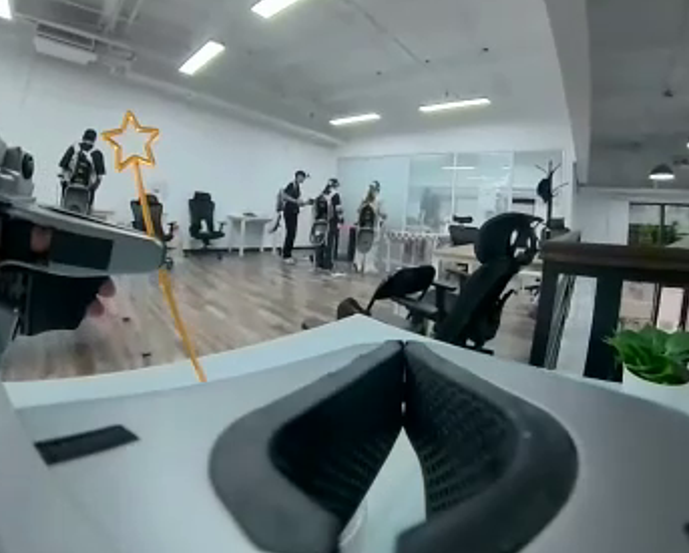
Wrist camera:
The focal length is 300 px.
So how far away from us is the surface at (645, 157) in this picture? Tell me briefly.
That's 362 centimetres.
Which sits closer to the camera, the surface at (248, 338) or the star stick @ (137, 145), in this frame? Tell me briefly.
The nearer one is the surface at (248, 338).
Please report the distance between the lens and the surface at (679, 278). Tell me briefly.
Depth: 41 centimetres.
